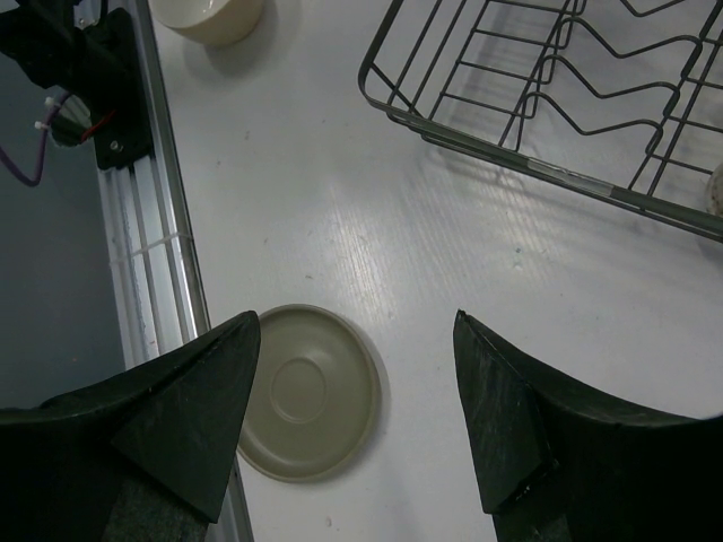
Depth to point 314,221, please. 40.9 centimetres
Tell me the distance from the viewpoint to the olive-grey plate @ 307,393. 37.6 centimetres
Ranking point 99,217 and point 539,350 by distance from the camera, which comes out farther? point 99,217
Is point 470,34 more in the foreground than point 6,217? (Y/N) Y
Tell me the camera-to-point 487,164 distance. 36.7 centimetres
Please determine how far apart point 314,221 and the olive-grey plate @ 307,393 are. 15.2 centimetres
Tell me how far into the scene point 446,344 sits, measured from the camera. 35.2 centimetres
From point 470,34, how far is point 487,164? 12.3 centimetres
